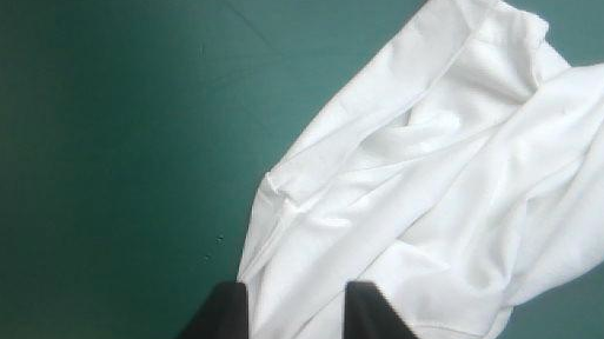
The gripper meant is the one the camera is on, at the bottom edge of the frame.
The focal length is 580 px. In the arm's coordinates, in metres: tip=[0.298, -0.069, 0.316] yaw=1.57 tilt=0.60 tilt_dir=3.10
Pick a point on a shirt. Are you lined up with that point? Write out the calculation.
Shirt: at (443, 187)
Where the gripper would land if it went straight down: (292, 316)
Error right in the image ≈ 0.095 m
Error up in the image ≈ 0.074 m
Image right, in the arm's axes = (cos(yaw), sin(yaw)) = (cos(1.57), sin(1.57)) = (0.001, 1.000)
Image up, in the arm's axes = (-sin(yaw), cos(yaw)) = (-1.000, 0.001)
Move = error right × image right + error up × image up = 0.095 × (0.001, 1.000) + 0.074 × (-1.000, 0.001) = (-0.074, 0.095) m
New position = tip + move = (0.298, -0.069) + (-0.074, 0.095) = (0.224, 0.026) m
Length of the move = √((-0.074)² + 0.095²) = 0.120 m
Lined up (within 0.02 m)? 0.120 ≥ 0.02, so no
